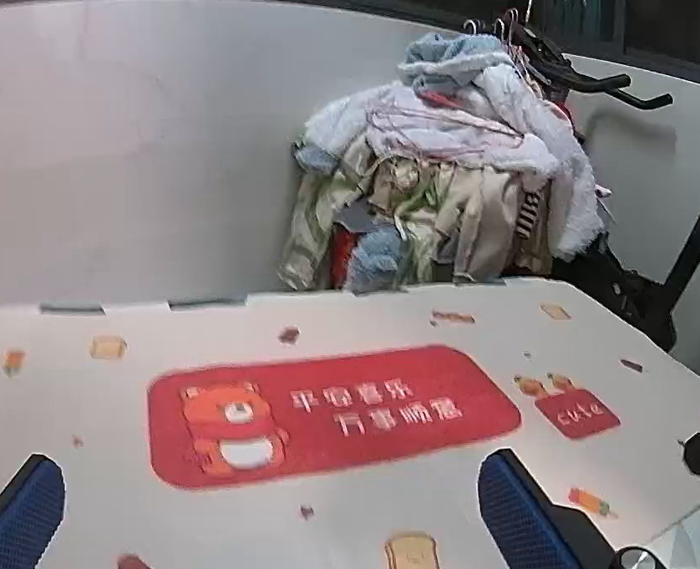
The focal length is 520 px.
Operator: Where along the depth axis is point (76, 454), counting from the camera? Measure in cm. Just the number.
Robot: 39.0
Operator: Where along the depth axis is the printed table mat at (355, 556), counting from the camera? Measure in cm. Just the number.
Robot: 34.6
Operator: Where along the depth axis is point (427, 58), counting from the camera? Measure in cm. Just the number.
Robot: 133.3
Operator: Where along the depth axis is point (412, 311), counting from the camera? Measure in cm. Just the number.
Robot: 72.8
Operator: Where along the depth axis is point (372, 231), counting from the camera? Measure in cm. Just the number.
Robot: 117.8
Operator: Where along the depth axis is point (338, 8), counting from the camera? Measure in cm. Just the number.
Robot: 132.4
